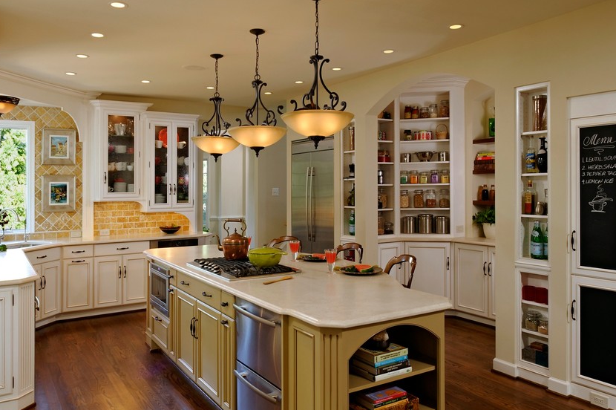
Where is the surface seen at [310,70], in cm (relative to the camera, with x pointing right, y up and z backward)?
(2, 137, -499)

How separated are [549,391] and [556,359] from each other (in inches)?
9.3

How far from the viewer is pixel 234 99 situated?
6.62 m

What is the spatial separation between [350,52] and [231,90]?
213 centimetres

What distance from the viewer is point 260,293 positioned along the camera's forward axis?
104 inches

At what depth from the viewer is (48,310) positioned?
203 inches

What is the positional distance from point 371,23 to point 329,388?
8.56 ft

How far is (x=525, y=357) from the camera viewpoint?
12.4 feet

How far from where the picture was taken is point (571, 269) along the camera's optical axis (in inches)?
136

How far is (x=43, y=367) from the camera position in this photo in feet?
12.9

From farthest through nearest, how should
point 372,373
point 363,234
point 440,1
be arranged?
point 363,234 > point 440,1 > point 372,373

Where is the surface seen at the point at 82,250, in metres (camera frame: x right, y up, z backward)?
(-2.59, -0.52, -5.48)

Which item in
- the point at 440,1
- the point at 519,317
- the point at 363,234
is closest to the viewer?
the point at 440,1

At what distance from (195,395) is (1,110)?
350 cm

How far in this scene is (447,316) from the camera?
568 centimetres

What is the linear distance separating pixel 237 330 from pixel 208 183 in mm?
5596

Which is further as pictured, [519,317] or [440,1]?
[519,317]

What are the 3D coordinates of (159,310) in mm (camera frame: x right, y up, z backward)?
(-1280, -907, -4137)

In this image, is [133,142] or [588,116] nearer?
[588,116]

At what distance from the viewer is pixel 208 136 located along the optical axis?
13.7 feet

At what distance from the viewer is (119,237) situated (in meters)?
6.06

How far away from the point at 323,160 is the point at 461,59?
6.83 feet

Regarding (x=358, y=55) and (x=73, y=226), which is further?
(x=73, y=226)
